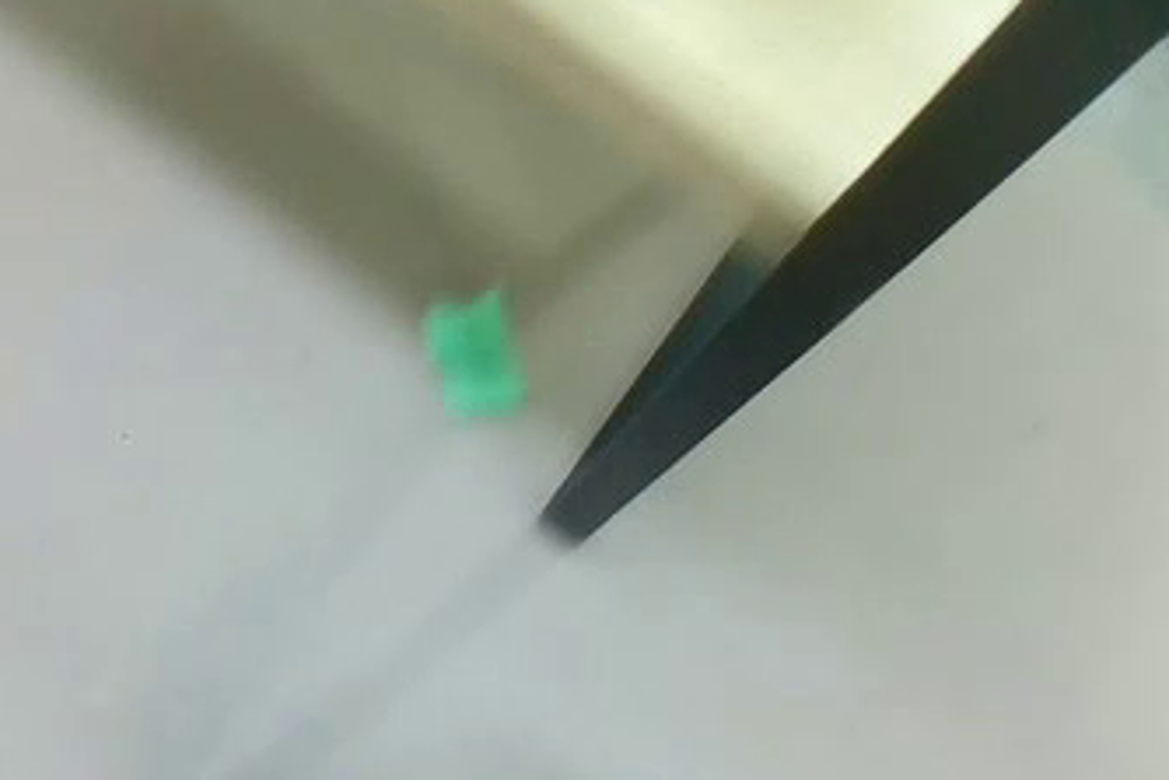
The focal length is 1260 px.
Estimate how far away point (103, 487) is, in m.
0.287
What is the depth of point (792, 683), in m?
0.298
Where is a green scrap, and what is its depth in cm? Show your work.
Position in the image: (470, 334)
Edges: (462, 306), (489, 415)
Size in pixels = sqrt((489 - 462)^2 + (415 - 306)^2) = 112 px
True size ≈ 2.7 cm
Depth = focal length * true size / size in pixels = 1260 * 2.7 / 112 = 30.4 cm
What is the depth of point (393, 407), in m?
0.299
